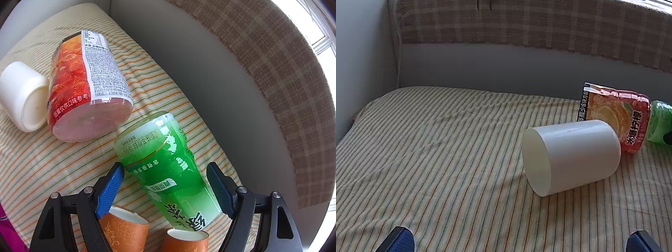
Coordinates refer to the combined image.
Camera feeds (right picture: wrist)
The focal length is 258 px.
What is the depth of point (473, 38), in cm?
50.3
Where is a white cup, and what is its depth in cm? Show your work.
Location: (569, 156)
Edge pixels: (567, 122), (576, 187)
Apparent size = sqrt((576 - 567)^2 + (187 - 122)^2) = 66 px
True size: about 6.8 cm
Distance from the camera = focal length * true size / apparent size = 258 * 6.8 / 66 = 26.6 cm
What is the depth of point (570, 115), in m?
0.414
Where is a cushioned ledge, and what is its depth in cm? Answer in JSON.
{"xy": [538, 20], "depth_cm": 46.4}
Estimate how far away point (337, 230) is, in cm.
22.2
